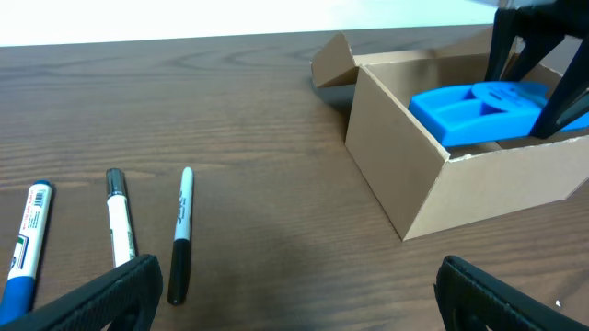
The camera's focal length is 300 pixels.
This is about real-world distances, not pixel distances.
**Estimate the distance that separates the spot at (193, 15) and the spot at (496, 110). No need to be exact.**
514 millimetres.

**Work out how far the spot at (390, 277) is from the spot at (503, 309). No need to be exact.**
182 millimetres.

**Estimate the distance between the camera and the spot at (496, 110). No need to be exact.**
219 millimetres.

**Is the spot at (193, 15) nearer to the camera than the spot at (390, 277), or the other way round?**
The spot at (390, 277).

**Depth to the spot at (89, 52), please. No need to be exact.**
492 millimetres.

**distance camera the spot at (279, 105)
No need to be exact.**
406 millimetres.

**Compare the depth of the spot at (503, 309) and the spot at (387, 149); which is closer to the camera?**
The spot at (503, 309).

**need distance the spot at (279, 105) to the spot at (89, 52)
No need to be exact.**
348 millimetres.

